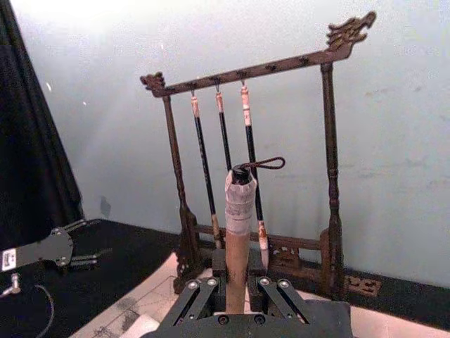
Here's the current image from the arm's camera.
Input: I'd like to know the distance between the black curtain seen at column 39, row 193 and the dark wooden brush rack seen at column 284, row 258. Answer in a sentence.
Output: The distance from the black curtain seen at column 39, row 193 to the dark wooden brush rack seen at column 284, row 258 is 87.6 cm.
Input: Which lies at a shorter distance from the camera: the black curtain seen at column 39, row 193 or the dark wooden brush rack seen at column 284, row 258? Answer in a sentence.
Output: Looking at the black curtain seen at column 39, row 193 and the dark wooden brush rack seen at column 284, row 258, the camera sits closer to the dark wooden brush rack.
